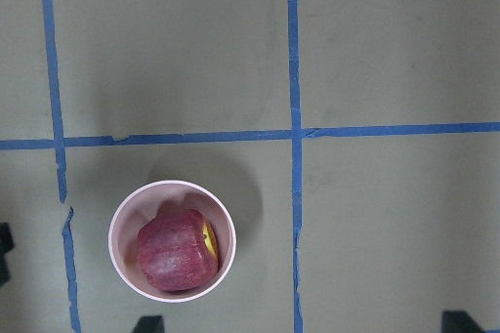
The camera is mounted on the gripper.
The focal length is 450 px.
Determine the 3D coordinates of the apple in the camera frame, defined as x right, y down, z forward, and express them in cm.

(-8.2, 7.8, 42.1)

